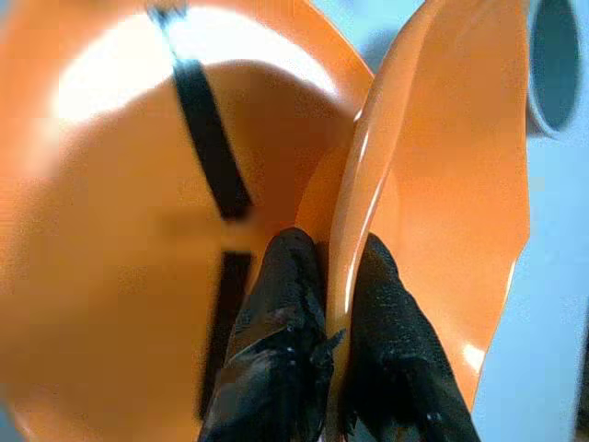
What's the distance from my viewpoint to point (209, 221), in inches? Roughly 5.8 inches
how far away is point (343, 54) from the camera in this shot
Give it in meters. Roughly 0.180 meters
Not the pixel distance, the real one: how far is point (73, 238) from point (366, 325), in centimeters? Roughly 9.9 centimeters
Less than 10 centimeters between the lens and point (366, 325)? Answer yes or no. Yes
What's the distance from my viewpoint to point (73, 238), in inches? Roughly 4.6 inches
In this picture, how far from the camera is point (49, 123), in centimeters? Roughly 11.3 centimeters
